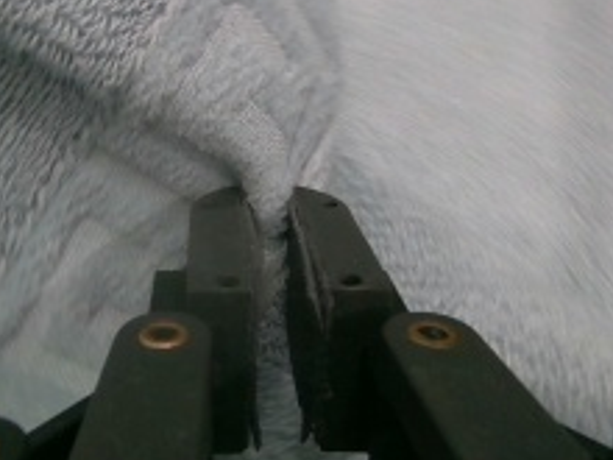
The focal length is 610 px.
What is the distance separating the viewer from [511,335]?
0.444 ft

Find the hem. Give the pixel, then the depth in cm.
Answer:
[249,124], 12.9 cm

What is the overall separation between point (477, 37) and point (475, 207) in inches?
2.63

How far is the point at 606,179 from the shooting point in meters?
0.185

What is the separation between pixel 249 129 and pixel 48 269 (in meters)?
0.050

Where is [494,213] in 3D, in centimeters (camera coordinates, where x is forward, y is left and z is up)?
(16.2, -4.6, 0.4)

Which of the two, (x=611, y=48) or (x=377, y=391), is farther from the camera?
(x=611, y=48)

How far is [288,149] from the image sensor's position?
0.439ft

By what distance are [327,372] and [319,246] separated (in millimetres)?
18

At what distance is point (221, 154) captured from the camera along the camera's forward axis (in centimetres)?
12.1

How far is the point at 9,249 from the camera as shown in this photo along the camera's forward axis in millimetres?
102

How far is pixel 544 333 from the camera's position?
0.463 feet

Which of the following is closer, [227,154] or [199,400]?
[199,400]

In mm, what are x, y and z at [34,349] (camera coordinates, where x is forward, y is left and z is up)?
(95, 45, -20)

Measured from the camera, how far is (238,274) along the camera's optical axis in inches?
3.24

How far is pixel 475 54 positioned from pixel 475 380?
14.7cm

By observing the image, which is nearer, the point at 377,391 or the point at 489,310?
the point at 377,391

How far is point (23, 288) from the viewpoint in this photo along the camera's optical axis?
0.100 metres
